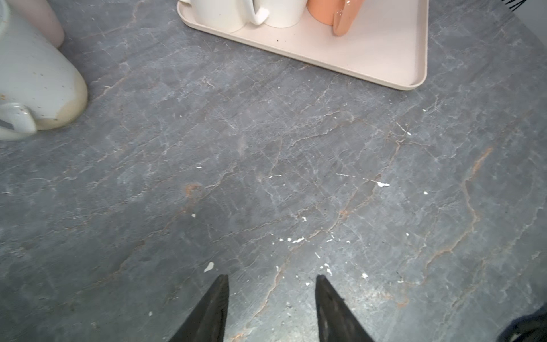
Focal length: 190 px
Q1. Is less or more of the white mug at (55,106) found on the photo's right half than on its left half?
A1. Less.

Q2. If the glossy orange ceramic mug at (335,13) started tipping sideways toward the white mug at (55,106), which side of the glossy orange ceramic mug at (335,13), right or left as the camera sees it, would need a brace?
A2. Left.

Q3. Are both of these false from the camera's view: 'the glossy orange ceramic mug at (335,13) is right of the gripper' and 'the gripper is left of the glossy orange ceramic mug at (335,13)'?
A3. No.

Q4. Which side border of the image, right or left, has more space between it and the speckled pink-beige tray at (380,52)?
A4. Left.

